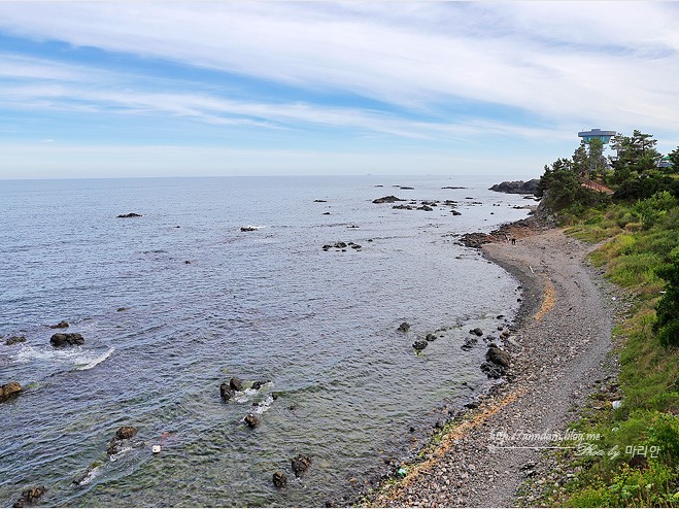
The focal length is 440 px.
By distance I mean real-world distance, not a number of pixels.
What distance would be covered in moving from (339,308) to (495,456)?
77.0ft

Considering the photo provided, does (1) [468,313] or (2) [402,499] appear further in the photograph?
(1) [468,313]

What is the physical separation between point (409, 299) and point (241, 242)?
42874mm

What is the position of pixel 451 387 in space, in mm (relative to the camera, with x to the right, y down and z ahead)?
(6597, 7859, 25742)

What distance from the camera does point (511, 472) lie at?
16.9 m

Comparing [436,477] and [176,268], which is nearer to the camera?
[436,477]

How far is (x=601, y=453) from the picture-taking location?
15550 mm

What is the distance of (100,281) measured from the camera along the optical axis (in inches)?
1949

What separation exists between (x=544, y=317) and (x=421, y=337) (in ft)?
34.2

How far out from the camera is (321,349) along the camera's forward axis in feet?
102

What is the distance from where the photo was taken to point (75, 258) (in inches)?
2467

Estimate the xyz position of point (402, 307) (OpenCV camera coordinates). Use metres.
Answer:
(5.81, 4.94, 40.52)

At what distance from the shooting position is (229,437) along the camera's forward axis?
2115 cm

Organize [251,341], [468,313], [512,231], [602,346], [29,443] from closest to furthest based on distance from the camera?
[29,443], [602,346], [251,341], [468,313], [512,231]

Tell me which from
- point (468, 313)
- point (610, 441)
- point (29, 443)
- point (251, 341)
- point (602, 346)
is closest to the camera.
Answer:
point (610, 441)

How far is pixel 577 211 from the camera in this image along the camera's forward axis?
7788cm

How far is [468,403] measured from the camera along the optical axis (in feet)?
78.0

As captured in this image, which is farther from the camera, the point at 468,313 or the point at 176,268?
the point at 176,268

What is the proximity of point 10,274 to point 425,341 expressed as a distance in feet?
164

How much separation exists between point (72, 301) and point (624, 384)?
44.9 m

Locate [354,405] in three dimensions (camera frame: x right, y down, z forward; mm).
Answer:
(844, 8315, 24009)

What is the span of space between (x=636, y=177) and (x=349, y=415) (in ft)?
235

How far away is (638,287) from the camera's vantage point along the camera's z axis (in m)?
35.1
